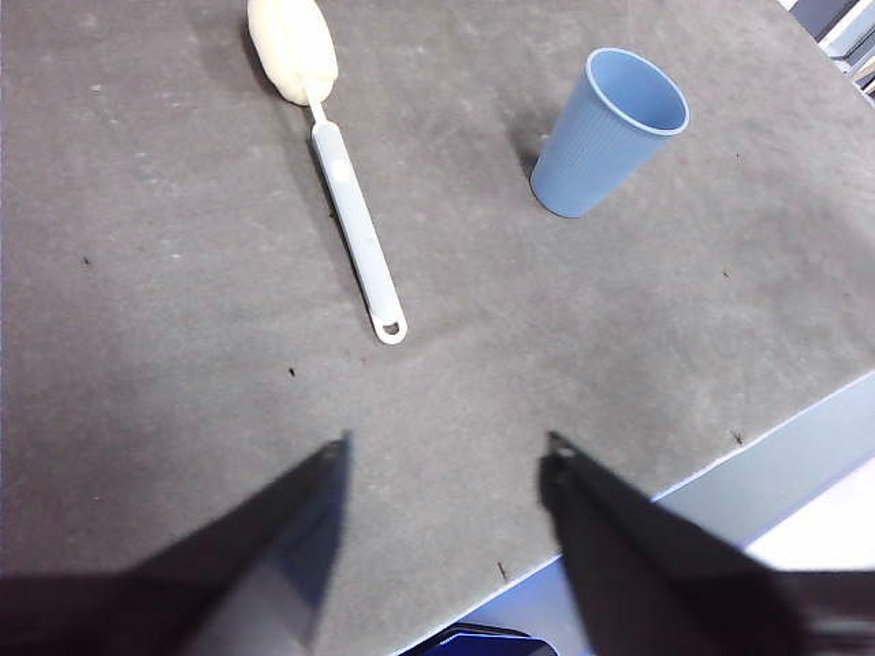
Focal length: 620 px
**From the camera, how far is the grey brush handle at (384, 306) (cm)?**
37.7 cm or so.

**Tell me the gap between the fingertips and the blue cup. Measure in cm.**
I'd put it at 35.2 cm.

**If the jaws kept going straight ahead, would they pass within 3.7 cm of the grey brush handle?**
no

